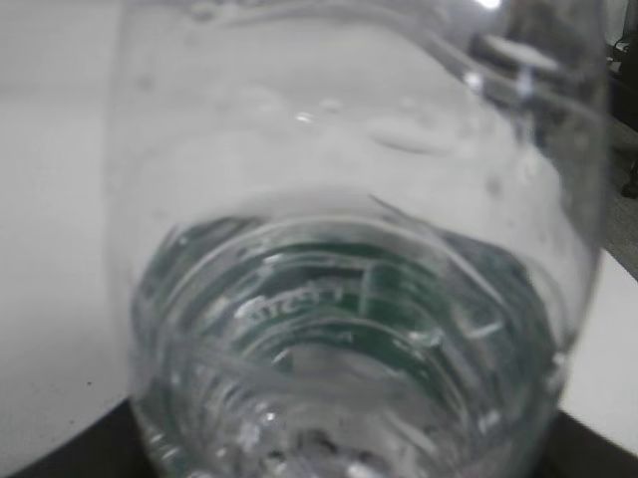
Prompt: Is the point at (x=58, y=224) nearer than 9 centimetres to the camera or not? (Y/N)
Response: N

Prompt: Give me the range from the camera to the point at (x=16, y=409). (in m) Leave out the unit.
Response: 0.148

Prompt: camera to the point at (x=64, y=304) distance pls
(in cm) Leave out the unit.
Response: 17.7

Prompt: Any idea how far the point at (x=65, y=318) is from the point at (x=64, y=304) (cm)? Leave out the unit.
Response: 0.6

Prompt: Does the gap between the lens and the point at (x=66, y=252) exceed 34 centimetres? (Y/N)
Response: N

